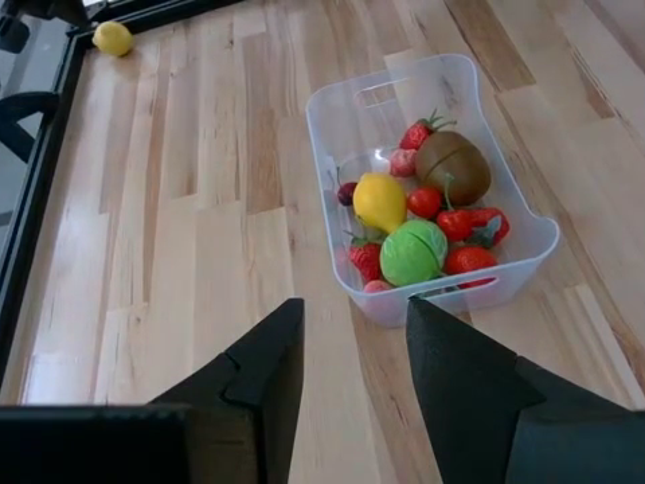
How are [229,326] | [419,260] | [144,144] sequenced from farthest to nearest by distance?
[144,144]
[229,326]
[419,260]

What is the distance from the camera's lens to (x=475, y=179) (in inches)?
12.99

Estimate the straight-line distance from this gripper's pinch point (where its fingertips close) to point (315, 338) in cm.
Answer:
23.6

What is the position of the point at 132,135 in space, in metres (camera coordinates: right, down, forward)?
(-0.223, -0.125, 0.510)

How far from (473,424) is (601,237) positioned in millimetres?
319

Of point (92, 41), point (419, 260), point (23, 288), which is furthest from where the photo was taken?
point (92, 41)

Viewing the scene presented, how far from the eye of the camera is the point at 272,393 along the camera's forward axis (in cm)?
6.5

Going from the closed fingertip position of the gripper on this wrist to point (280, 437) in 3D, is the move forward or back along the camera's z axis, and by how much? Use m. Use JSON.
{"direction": "back", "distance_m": 0.036}

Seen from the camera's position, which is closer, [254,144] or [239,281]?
[239,281]

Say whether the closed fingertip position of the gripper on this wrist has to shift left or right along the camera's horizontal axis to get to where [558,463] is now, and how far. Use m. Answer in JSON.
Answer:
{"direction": "right", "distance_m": 0.017}

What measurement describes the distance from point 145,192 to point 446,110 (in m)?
0.313

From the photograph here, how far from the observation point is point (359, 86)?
0.359 meters

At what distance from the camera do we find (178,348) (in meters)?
0.360

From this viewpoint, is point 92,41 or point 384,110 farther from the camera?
point 92,41

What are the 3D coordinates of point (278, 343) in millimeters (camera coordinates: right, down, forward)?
(-8, 18, 79)

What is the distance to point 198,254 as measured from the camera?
1.320 ft

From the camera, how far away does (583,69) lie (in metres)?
0.411

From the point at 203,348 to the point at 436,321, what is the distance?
29.8 cm

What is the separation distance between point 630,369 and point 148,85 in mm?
576

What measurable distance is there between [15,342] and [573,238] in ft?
1.608

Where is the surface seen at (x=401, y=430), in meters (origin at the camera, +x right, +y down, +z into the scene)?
(0.053, 0.127, 0.291)

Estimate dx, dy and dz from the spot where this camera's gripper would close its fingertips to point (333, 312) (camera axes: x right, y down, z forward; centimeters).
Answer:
(-0.2, 3.6, 23.6)

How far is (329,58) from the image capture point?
0.501 metres

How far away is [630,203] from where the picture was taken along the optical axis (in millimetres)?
335

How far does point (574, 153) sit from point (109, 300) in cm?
43.1

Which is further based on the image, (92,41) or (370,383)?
(92,41)

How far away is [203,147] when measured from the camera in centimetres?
47.3
